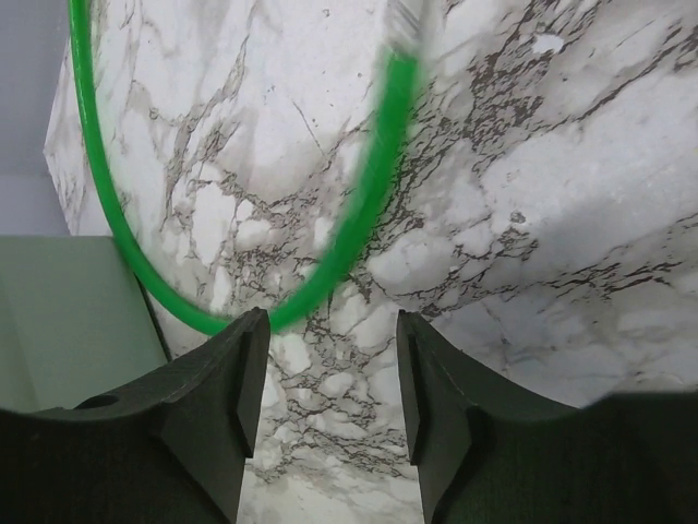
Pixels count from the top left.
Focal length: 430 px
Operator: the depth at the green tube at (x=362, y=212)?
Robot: Roughly 6.9 in.
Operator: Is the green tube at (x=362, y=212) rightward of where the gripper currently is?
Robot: Yes.
